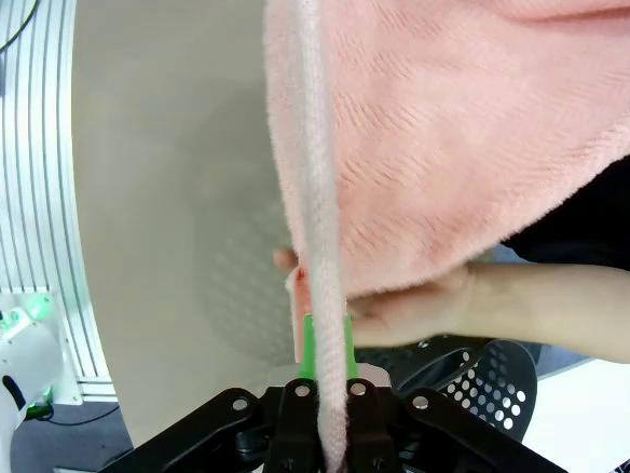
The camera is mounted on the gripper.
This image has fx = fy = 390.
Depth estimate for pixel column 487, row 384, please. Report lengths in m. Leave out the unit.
0.496
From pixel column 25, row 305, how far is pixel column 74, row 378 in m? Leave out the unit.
0.173
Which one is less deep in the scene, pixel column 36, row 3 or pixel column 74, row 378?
pixel column 36, row 3
